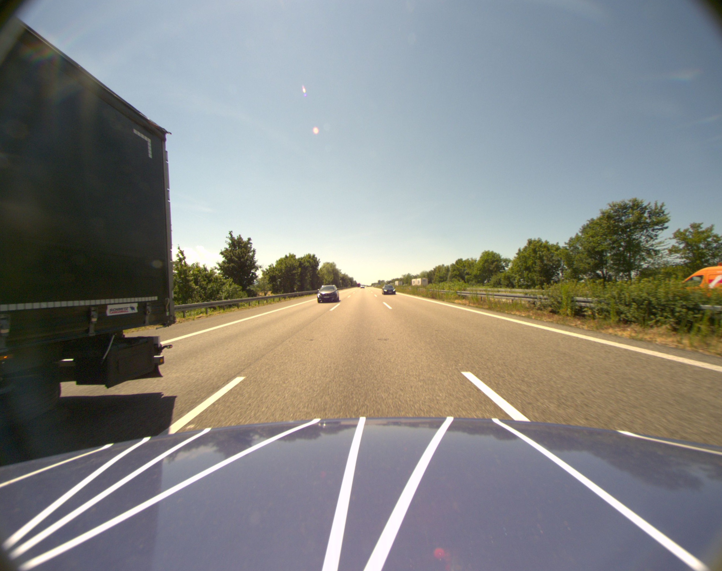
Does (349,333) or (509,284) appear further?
(509,284)

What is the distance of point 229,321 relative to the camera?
13.2m

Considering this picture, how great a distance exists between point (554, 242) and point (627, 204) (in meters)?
17.9

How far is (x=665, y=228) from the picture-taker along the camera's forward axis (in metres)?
26.6

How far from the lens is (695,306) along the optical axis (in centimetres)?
622

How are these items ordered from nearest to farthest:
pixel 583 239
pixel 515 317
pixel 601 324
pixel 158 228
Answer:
pixel 158 228, pixel 601 324, pixel 515 317, pixel 583 239

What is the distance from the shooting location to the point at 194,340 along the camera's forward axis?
865 cm

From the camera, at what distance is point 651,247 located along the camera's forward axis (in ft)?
92.6

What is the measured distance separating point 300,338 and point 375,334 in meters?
2.42

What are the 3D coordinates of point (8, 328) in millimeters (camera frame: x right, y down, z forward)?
(-2959, 357, 2174)

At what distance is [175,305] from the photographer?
401cm

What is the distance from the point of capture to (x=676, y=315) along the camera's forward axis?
6.51m

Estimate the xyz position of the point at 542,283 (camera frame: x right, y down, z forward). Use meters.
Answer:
(30.22, -0.38, 42.95)

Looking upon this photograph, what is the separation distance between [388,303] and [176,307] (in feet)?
59.8

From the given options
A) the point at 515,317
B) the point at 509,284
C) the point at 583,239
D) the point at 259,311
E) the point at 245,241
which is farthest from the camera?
the point at 509,284

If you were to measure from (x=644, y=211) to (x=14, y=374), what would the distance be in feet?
143

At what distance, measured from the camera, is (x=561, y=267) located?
45.4m

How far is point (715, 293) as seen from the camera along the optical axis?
6509mm

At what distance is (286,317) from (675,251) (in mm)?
36470

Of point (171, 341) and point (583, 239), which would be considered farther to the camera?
point (583, 239)

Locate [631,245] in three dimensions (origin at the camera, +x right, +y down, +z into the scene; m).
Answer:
(30.46, -4.47, 28.99)

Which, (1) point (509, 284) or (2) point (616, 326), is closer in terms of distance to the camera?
(2) point (616, 326)

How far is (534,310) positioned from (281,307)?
17077mm
